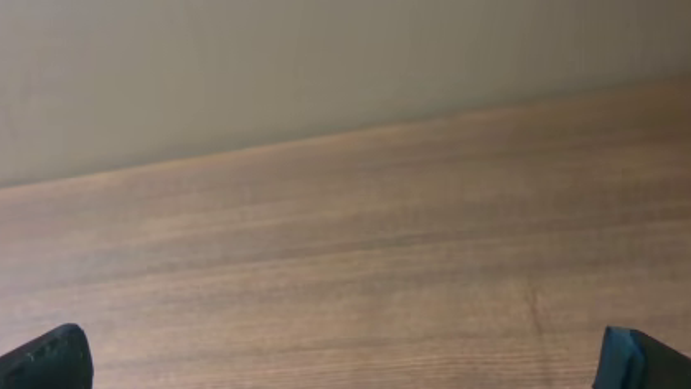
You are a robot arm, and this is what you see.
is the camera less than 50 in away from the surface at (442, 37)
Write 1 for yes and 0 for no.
1
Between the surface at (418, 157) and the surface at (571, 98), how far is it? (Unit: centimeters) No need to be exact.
20 cm
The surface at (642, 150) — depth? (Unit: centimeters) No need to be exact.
47 cm
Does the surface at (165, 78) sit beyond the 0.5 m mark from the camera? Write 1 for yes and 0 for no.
1
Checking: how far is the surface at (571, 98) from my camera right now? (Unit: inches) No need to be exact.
23 in
